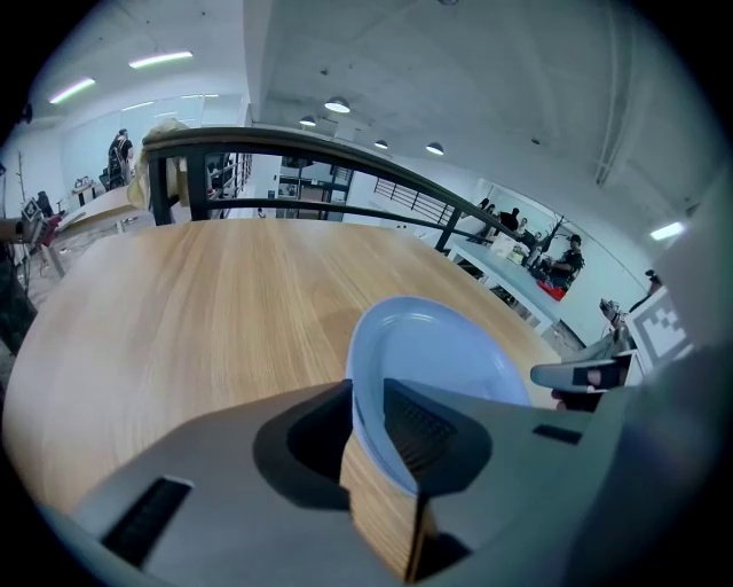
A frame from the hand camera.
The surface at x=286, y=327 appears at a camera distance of 0.205 metres.
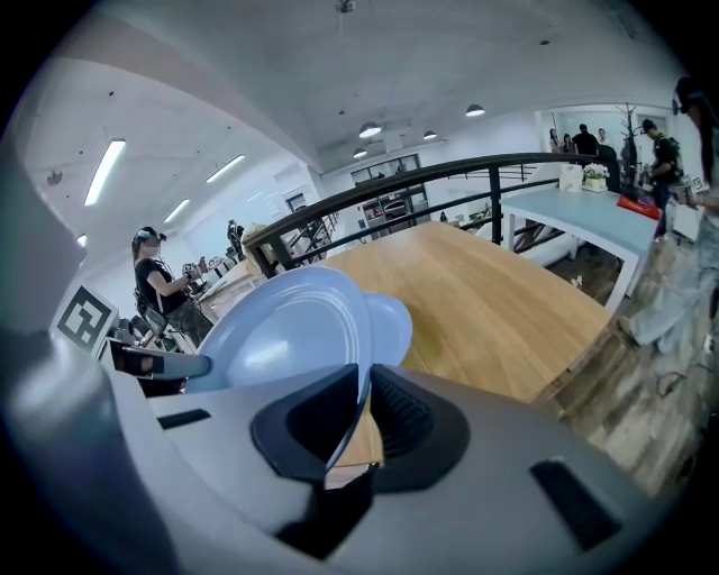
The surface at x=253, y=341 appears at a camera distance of 0.180 metres.
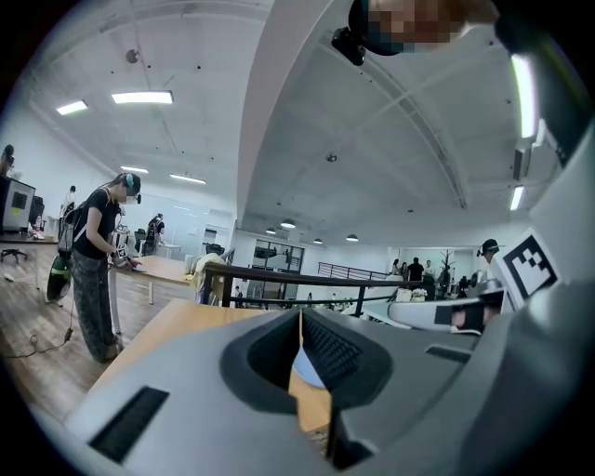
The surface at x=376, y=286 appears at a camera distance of 1.583 metres.
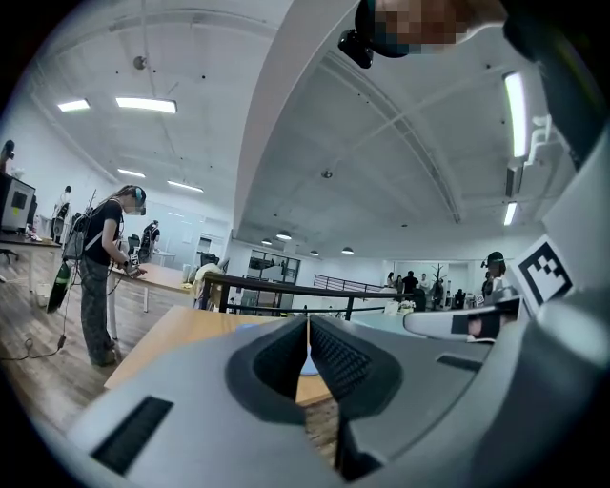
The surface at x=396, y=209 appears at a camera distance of 3.885 metres.
